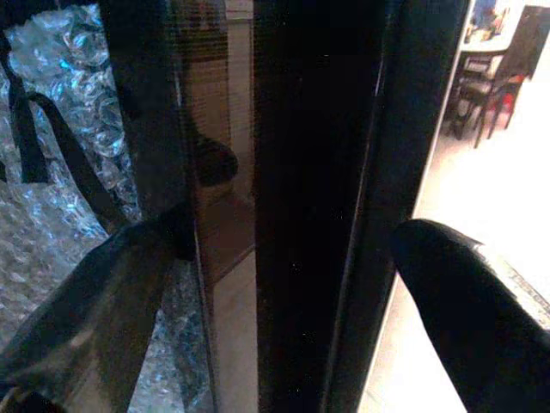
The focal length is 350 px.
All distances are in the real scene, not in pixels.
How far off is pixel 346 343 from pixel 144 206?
0.104 m

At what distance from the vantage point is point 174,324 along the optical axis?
124mm

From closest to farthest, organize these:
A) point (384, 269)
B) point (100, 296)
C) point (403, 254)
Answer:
1. point (100, 296)
2. point (403, 254)
3. point (384, 269)

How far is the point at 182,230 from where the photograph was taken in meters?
0.098

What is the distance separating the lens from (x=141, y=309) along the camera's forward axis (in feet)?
0.239

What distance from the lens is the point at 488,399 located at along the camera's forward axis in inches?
2.57

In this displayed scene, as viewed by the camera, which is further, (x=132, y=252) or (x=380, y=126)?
(x=380, y=126)

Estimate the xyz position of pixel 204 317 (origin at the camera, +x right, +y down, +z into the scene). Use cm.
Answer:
(-2.3, 3.8, 11.6)

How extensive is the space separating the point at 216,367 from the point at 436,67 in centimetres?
12.7

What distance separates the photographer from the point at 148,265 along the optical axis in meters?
0.078

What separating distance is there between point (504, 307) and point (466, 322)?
0.037 feet

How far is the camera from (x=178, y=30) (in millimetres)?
73

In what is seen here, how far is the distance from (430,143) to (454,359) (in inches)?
2.19

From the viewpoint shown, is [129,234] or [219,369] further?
[219,369]

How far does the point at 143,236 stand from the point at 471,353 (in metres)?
0.073

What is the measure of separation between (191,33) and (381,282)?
0.331ft

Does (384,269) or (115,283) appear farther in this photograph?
(384,269)

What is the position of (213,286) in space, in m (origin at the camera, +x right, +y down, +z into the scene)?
(-0.020, 0.027, 0.111)

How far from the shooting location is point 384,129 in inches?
4.02

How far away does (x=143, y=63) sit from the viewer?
7.7 centimetres

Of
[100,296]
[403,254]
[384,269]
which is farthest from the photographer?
[384,269]

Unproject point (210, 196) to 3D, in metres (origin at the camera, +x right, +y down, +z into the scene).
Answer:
(-0.018, -0.002, 0.097)

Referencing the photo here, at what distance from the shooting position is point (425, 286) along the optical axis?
0.279 ft
